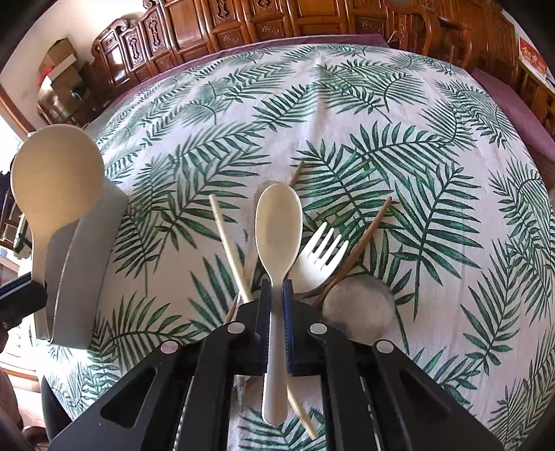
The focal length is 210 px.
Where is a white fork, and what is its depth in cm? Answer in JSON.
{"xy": [310, 272], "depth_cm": 13.4}
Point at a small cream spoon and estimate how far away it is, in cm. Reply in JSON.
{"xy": [278, 229], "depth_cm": 14.3}
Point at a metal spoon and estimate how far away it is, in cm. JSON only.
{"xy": [359, 307], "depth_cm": 12.1}
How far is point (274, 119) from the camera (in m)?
0.21
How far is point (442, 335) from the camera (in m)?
0.10
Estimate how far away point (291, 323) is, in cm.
8.4
